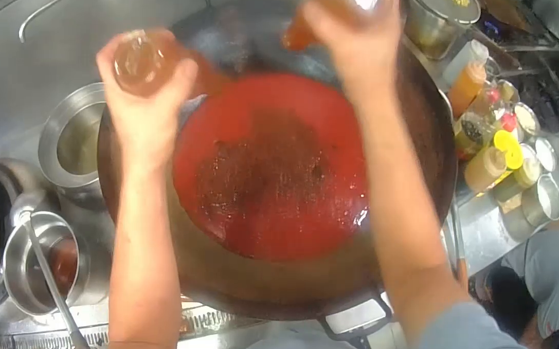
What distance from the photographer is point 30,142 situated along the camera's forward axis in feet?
3.139

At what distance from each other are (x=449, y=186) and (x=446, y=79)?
1.744 feet

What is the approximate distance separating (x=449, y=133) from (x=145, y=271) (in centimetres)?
56.5

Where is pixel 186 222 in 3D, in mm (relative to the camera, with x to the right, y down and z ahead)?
(-175, 92, 576)

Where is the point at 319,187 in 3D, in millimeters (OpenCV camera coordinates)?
(79, 26, 623)

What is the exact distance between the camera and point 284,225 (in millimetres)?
580

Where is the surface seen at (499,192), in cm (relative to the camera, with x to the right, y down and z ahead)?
(64.7, 3.5, 75.0)

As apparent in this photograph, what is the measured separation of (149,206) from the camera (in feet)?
1.010

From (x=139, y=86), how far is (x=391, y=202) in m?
0.276

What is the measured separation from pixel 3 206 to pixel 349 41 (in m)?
0.866

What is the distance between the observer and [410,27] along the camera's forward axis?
2.977 ft

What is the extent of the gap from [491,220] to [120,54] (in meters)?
0.904

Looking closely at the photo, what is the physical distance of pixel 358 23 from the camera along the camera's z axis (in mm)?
251

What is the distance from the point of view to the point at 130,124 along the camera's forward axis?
278 mm

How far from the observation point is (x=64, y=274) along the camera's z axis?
0.679 metres

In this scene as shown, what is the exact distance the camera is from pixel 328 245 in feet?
1.866

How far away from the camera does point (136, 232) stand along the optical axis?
299mm

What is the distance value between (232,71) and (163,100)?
465 mm
